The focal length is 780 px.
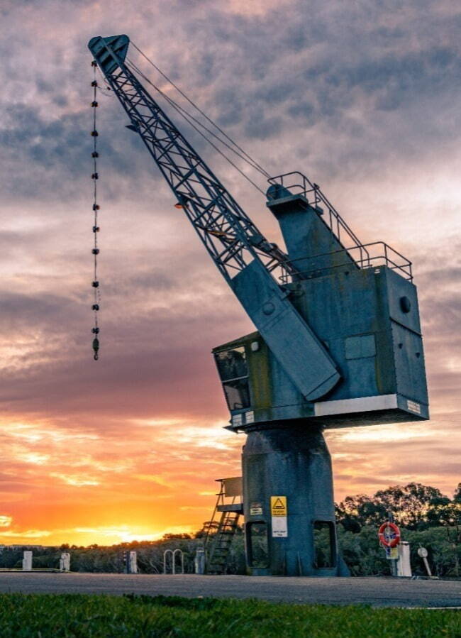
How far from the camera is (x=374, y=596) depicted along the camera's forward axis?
57.2 feet

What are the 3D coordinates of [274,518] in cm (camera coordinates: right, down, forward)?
(216, 986, 3869)

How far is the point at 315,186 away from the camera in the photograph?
43.3 m

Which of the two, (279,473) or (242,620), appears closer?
(242,620)

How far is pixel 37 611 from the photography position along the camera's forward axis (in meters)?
10.7

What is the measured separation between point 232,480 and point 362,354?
39.5ft

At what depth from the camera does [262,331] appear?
4016 cm

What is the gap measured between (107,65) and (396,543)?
34.1 metres

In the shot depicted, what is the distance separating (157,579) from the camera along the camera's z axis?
26.3 m

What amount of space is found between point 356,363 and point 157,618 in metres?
28.0

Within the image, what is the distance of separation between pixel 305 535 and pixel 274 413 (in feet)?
20.0

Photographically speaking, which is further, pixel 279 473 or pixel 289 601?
pixel 279 473

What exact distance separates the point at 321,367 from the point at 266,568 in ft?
34.0

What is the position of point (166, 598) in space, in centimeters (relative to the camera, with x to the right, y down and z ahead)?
(-106, 462, 1291)

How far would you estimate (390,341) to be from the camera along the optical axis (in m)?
36.2

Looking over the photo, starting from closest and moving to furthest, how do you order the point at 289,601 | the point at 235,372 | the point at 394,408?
the point at 289,601 < the point at 394,408 < the point at 235,372

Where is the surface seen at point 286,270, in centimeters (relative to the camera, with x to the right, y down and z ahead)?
(301, -258, 4178)

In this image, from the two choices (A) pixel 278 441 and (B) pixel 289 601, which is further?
(A) pixel 278 441

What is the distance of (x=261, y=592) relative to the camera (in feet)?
58.7

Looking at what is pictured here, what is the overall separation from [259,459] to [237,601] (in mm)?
26645

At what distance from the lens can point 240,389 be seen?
1638 inches

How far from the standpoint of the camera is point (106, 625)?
923 centimetres

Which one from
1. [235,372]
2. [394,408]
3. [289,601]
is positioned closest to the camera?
[289,601]
